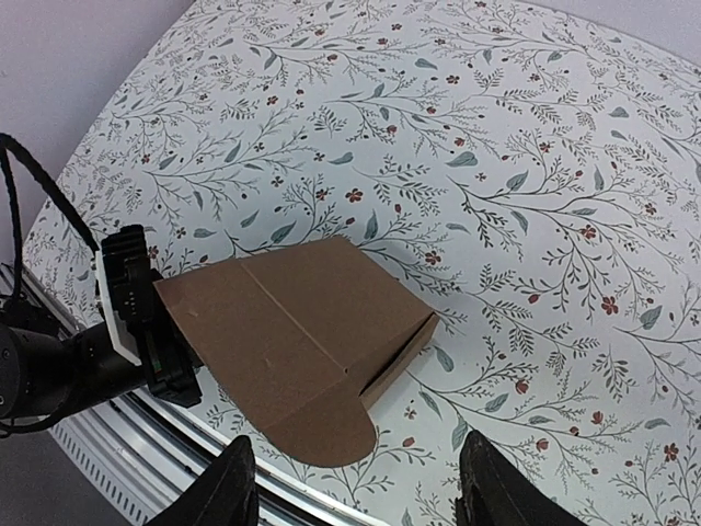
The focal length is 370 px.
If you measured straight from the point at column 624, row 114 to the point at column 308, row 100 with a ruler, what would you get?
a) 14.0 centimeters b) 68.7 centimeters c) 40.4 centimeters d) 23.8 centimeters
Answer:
c
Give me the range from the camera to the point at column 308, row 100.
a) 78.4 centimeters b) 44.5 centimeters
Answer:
b
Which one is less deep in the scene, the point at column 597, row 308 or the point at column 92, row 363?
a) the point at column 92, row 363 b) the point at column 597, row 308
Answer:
a
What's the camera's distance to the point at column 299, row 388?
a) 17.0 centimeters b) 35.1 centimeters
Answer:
a
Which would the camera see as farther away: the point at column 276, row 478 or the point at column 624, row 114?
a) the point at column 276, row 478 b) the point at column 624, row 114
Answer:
b
